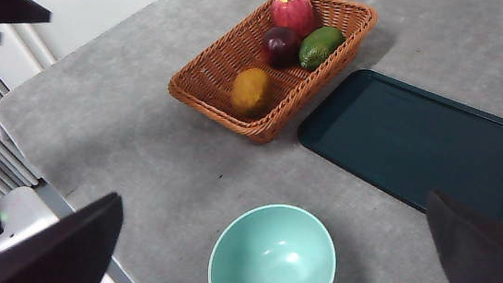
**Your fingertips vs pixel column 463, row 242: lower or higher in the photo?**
Higher

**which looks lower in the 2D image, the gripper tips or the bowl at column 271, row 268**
The bowl at column 271, row 268

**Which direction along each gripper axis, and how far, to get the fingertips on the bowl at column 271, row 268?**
Left: 0.1 in, down: 9.4 in, forward: 9.2 in

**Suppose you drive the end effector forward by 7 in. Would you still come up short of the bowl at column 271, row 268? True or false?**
True

